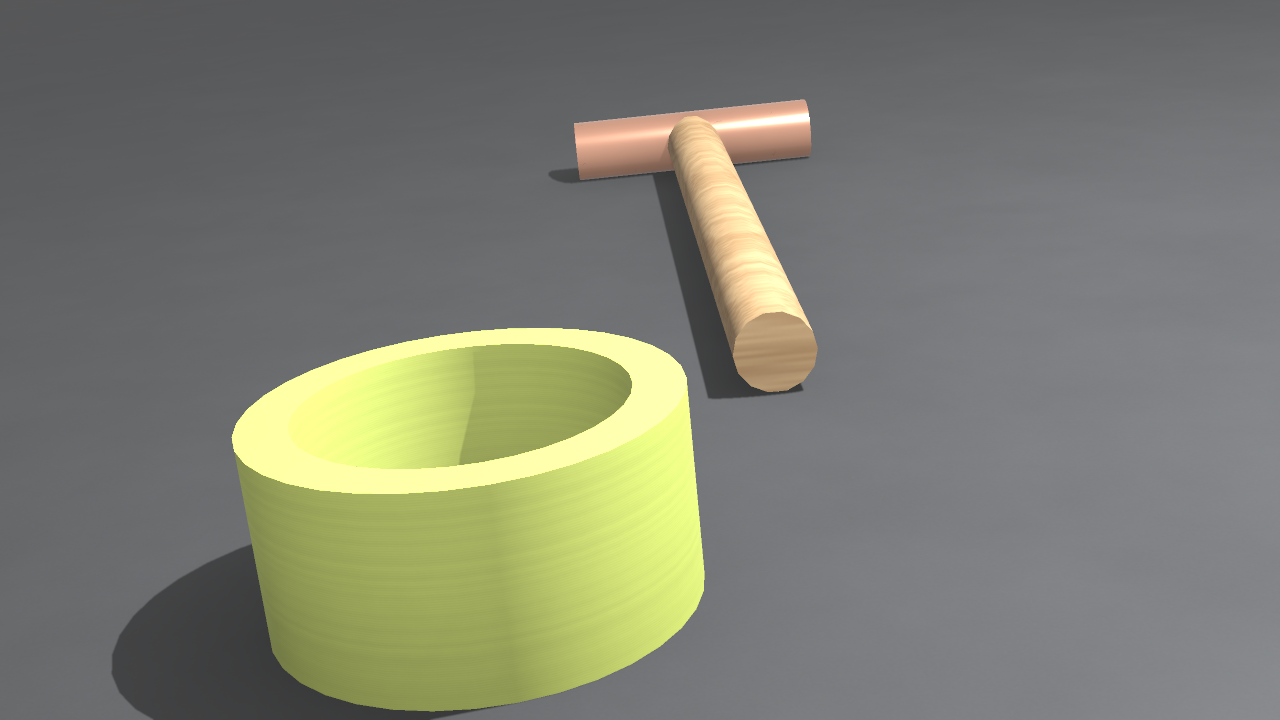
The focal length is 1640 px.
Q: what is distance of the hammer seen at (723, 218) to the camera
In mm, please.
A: approximately 583 millimeters
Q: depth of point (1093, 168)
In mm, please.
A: approximately 704 millimeters
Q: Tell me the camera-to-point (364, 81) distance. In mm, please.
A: approximately 1142 millimeters
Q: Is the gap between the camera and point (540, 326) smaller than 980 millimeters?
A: yes
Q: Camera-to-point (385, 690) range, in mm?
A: approximately 331 millimeters
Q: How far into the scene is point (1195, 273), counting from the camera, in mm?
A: approximately 553 millimeters
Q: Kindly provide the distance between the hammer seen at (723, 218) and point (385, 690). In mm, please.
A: approximately 289 millimeters
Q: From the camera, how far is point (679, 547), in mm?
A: approximately 350 millimeters
